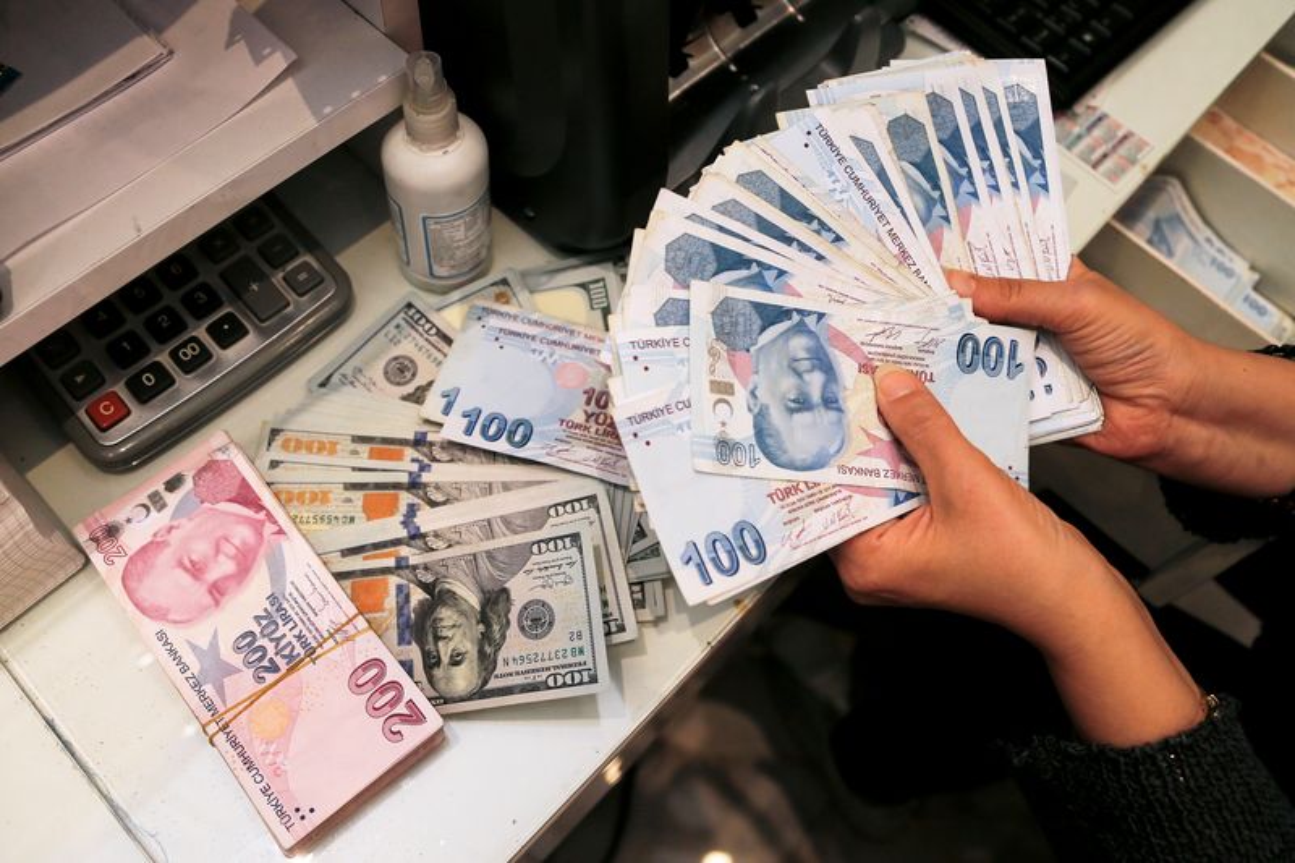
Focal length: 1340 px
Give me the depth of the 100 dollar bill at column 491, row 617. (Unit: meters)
0.623
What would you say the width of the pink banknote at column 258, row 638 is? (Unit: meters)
0.085
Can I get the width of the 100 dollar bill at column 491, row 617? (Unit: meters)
0.076
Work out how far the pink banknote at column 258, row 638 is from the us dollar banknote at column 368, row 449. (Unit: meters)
0.110
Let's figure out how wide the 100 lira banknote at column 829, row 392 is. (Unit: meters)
0.079
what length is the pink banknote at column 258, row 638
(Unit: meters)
0.167
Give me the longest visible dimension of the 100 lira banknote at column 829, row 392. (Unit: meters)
0.157
